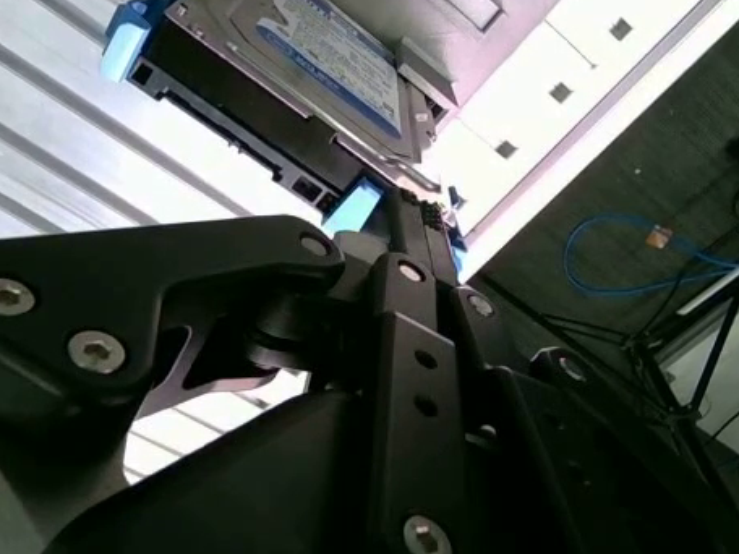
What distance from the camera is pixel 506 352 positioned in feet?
0.378

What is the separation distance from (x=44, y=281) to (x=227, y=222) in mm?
34

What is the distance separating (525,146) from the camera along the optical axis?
0.343 metres

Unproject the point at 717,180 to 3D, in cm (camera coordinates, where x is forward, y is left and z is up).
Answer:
(122.9, -66.6, 18.5)

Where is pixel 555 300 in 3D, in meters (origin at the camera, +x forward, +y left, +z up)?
(1.392, -0.401, -0.051)

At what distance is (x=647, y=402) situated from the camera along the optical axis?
1.273 metres

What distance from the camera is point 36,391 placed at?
0.067m

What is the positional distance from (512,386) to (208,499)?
0.050 m

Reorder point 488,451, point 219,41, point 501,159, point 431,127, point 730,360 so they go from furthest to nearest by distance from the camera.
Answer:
1. point 730,360
2. point 501,159
3. point 431,127
4. point 219,41
5. point 488,451

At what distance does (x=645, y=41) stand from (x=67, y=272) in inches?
12.29

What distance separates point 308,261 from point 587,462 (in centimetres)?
5.4

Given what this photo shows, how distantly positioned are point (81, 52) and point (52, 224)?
0.106m

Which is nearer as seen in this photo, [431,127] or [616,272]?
[431,127]

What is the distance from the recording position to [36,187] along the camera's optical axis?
0.355m

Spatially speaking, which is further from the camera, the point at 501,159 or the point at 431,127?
the point at 501,159

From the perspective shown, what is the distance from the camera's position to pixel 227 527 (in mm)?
64

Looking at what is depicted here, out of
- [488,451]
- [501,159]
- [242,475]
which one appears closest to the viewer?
[242,475]

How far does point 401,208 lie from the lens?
15.4 cm

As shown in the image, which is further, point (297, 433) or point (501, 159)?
point (501, 159)

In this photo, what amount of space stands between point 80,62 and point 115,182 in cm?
6.6

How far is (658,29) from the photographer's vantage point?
1.017 feet

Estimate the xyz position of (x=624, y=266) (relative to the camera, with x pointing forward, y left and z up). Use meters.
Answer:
(1.341, -0.531, 0.022)

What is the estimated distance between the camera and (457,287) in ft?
0.418
